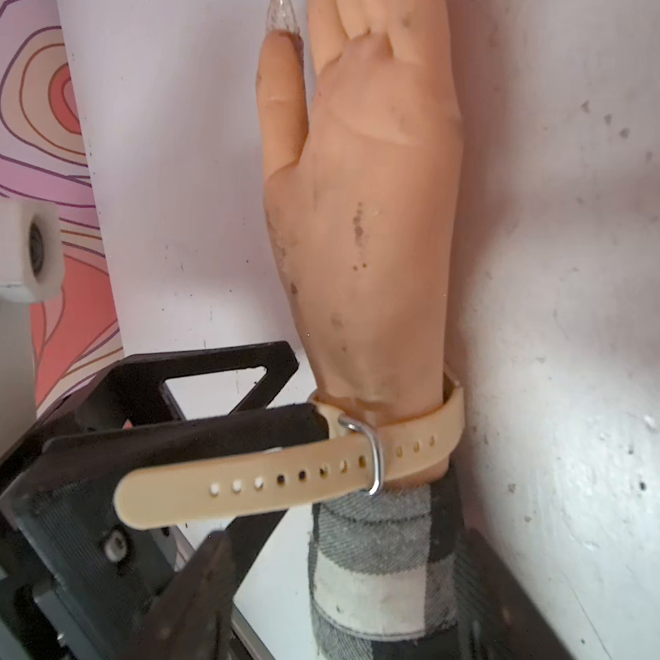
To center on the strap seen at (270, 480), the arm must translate left.
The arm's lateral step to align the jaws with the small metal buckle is 0.2 centimeters to the left.
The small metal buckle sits 14.0 centimeters from the camera.
